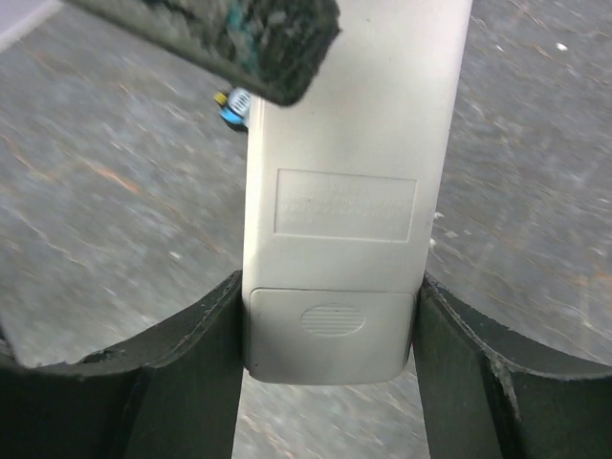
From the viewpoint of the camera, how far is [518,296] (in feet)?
0.991

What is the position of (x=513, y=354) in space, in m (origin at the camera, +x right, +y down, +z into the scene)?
(0.038, 0.023, 0.073)

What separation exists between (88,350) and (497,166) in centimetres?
38.0

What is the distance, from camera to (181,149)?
16.18 inches

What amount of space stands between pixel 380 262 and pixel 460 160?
26.5 centimetres

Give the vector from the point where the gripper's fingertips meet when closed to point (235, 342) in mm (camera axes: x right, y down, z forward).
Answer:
(-29, 15, -31)

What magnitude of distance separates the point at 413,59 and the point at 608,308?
28.7cm

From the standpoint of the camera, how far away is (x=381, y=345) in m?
0.127

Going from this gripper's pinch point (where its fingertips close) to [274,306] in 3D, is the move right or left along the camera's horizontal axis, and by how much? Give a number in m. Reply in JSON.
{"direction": "left", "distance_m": 0.018}

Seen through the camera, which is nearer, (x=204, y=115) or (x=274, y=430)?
(x=274, y=430)

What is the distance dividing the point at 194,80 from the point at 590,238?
395mm

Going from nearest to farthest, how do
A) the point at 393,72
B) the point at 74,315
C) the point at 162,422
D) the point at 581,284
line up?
the point at 162,422 → the point at 393,72 → the point at 581,284 → the point at 74,315

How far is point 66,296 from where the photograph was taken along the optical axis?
38.4 cm

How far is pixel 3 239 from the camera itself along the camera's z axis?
420 mm

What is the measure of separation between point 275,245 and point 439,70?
0.205 feet

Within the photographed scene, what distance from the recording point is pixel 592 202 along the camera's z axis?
0.312 m

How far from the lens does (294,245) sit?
0.376 ft

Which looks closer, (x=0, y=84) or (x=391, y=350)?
(x=391, y=350)

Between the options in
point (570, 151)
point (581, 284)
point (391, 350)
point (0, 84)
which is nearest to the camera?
point (391, 350)

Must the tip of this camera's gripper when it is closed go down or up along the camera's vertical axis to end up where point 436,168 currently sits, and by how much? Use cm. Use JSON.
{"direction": "up", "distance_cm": 3.4}

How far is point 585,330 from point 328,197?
27.6cm

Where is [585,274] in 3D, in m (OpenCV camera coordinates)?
(0.212, 0.034, 0.296)

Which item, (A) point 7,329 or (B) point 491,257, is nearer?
(B) point 491,257

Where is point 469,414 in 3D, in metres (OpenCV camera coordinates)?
(0.032, 0.036, 0.078)

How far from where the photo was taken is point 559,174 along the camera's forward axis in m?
0.325

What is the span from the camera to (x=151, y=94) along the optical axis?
442mm

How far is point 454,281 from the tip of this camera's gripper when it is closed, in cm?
20.0
